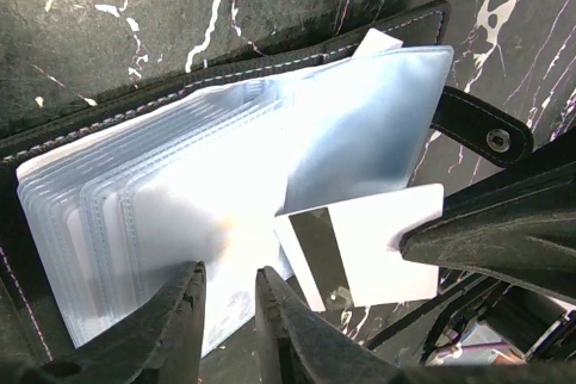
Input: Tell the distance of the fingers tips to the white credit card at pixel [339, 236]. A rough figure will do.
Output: The gap is 2 inches.
